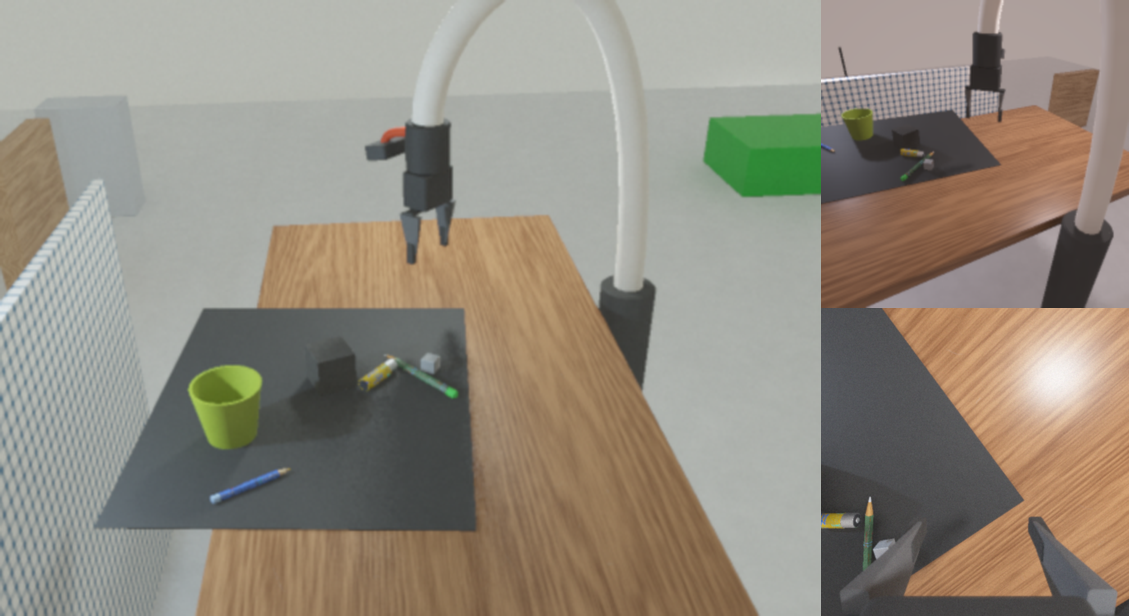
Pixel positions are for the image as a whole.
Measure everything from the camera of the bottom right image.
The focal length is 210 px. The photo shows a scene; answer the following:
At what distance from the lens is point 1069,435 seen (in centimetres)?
24.7

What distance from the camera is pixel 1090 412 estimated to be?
24.1 cm

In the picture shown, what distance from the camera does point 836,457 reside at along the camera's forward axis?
257 mm

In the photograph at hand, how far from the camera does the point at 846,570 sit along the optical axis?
291 mm

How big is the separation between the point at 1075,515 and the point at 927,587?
0.228 metres

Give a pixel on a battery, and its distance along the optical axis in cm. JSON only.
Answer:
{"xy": [830, 520], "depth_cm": 25.6}

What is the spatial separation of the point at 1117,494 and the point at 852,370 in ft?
1.150

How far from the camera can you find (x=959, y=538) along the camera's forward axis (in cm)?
27.7

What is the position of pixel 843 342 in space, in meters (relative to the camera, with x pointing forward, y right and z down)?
(0.229, -0.145, -0.131)

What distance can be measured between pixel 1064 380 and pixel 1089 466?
0.107 meters

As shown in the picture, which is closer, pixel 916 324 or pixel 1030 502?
pixel 916 324

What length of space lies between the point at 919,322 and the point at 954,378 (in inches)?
2.66

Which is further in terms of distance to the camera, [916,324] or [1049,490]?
[1049,490]

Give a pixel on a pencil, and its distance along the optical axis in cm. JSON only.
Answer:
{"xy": [867, 536], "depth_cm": 26.8}

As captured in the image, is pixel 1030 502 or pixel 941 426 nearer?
pixel 941 426

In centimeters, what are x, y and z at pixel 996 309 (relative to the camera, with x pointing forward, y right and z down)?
(22.0, 2.3, -16.2)

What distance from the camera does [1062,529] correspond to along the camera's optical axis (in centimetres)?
27.3

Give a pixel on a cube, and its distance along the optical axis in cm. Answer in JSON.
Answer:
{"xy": [883, 547], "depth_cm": 26.1}

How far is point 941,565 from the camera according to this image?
0.289 meters

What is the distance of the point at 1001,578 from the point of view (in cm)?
29.1
